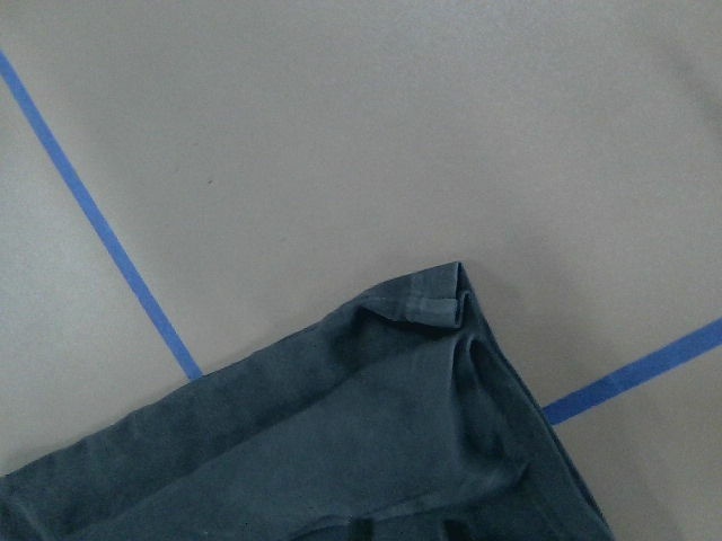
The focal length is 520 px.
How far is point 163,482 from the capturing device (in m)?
0.296

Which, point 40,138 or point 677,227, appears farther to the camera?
point 40,138

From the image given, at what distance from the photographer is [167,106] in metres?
0.273

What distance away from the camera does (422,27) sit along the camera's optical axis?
233 millimetres

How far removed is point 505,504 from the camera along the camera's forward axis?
0.785ft

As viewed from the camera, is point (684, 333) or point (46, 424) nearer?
point (684, 333)

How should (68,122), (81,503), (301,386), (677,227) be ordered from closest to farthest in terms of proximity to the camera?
(677,227), (301,386), (68,122), (81,503)

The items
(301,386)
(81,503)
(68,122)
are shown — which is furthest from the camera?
(81,503)

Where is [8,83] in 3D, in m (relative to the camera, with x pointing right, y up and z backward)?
(-0.206, 0.108, -0.302)

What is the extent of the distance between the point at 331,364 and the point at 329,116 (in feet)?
0.395

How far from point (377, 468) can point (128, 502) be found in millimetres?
158

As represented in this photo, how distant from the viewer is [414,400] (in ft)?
0.795

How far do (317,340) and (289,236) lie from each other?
0.054 m

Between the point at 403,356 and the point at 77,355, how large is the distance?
199mm

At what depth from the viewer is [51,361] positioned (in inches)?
12.39

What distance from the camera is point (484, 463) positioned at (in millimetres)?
236

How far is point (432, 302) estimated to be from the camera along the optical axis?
0.233 meters

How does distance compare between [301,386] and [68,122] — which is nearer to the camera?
[301,386]

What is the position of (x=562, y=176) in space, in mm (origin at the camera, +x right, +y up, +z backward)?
(86, 40, -224)

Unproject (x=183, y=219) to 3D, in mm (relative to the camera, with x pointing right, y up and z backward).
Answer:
(-95, 26, -277)

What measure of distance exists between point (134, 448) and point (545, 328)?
23.5 centimetres

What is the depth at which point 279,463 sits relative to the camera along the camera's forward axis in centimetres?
27.2

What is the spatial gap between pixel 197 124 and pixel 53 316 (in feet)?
0.488
